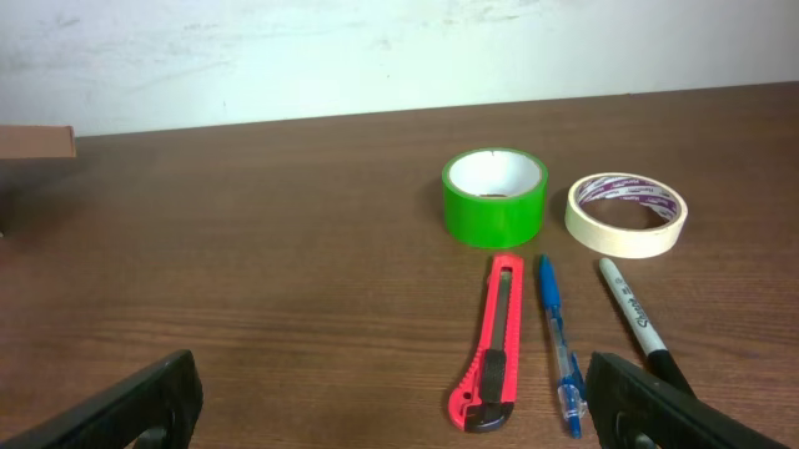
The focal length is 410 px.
**Shifting the gripper to the camera's left: is that moving closer to the red plastic utility knife at x=483, y=394? Answer in JSON.**
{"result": "no"}

**If a banner gradually covered the image from the bottom up, which of the red plastic utility knife at x=483, y=394 or the green tape roll at x=495, y=176 would be hidden first? Answer in JSON.**
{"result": "the red plastic utility knife"}

**If pixel size alone were used to judge real size, would that method overestimate or underestimate the green tape roll at x=495, y=176 relative to the red plastic utility knife at x=483, y=394? Answer in JSON.**
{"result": "underestimate"}

